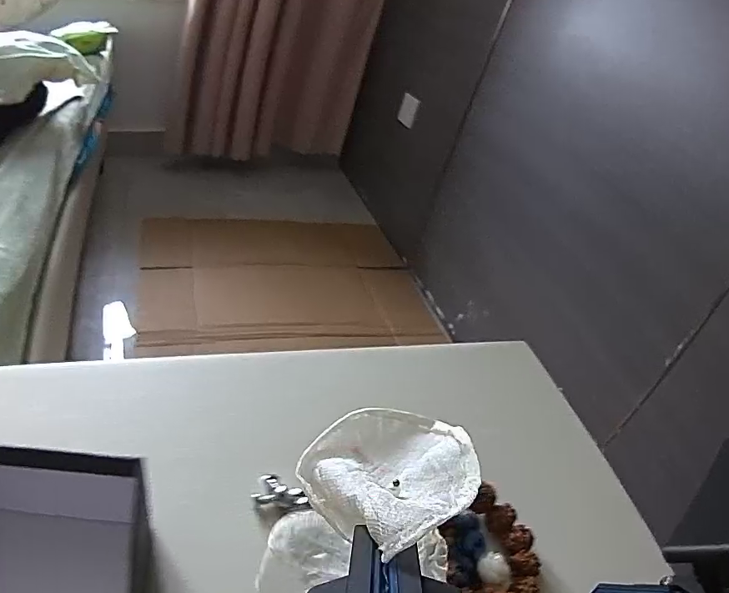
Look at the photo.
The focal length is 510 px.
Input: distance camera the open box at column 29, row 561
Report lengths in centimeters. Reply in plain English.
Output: Roughly 18.8 cm.
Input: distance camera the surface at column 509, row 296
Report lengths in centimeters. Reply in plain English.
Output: Roughly 99.8 cm.
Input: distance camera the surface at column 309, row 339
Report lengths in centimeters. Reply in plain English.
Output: Roughly 106.6 cm.
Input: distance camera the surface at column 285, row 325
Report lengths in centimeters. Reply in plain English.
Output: Roughly 108.5 cm.
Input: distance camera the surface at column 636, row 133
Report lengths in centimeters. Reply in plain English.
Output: Roughly 70.8 cm.
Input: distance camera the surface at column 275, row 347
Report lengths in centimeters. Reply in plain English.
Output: Roughly 102.5 cm.
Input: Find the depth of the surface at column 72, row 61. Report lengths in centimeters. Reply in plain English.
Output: 65.2 cm or so.
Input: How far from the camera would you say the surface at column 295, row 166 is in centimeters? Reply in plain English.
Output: Its depth is about 180.9 cm.
